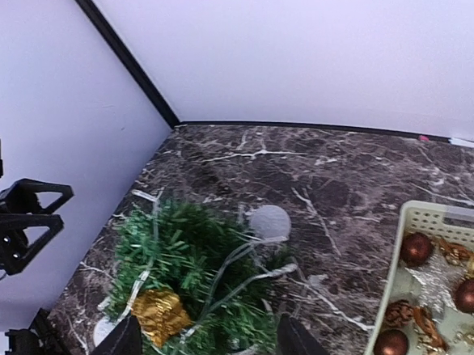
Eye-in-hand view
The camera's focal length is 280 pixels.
Input: Is the star near <438, 276> closer to the image's left edge than to its right edge? Format: JSON
Output: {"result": "no"}
Input: Should a centred tool travel towards or away from the left side of the frame to grab the dark red bauble near <417, 247>? Format: JSON
Output: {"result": "away from"}
